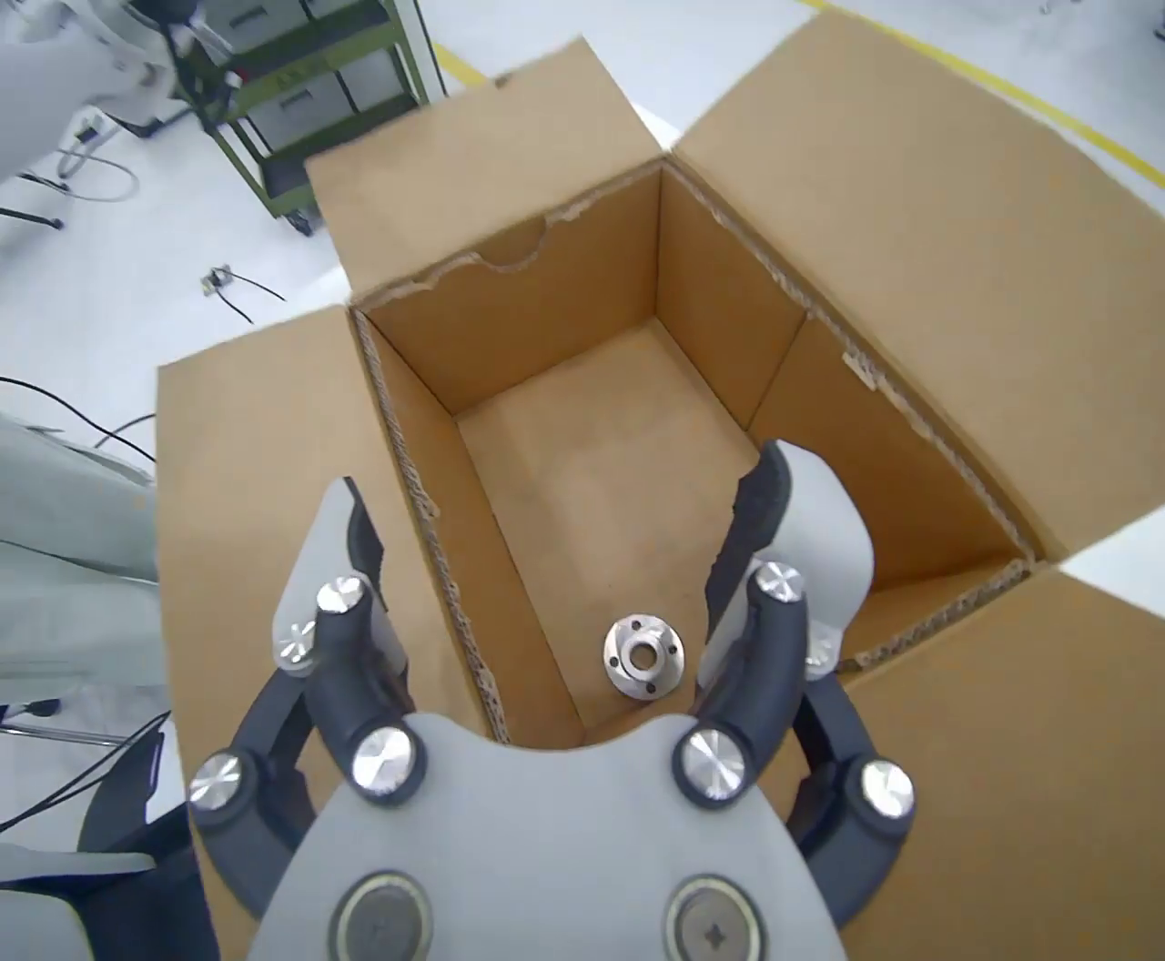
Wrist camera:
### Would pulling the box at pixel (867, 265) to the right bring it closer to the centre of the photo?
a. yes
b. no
b

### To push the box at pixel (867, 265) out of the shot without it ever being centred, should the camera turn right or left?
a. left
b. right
a

